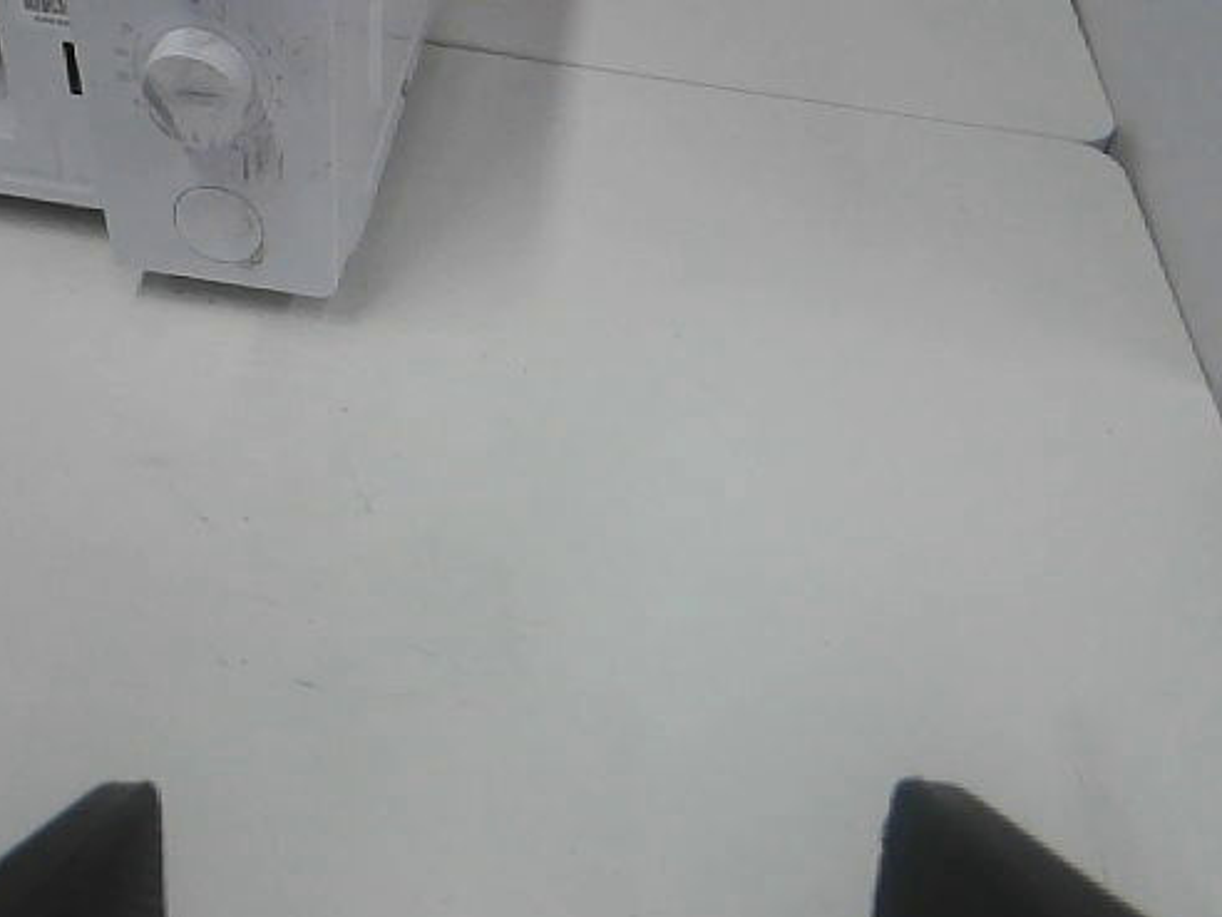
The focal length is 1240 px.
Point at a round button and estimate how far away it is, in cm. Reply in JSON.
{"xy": [219, 224], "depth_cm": 49.3}
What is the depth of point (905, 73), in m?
0.717
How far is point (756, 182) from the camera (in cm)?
63.3
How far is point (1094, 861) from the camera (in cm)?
40.6
